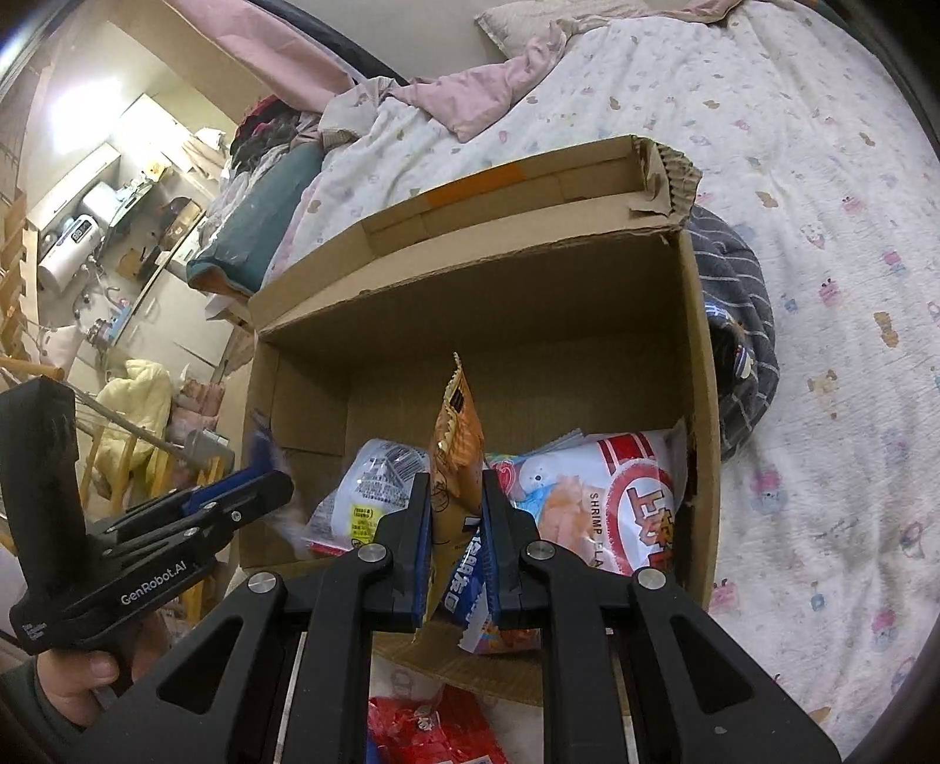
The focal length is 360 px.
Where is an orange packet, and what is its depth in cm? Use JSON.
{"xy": [455, 449], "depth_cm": 9.6}
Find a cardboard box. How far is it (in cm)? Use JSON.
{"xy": [553, 269], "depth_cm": 14.7}
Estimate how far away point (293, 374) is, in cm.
27.4
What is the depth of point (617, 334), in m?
0.207
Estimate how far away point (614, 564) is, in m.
0.114
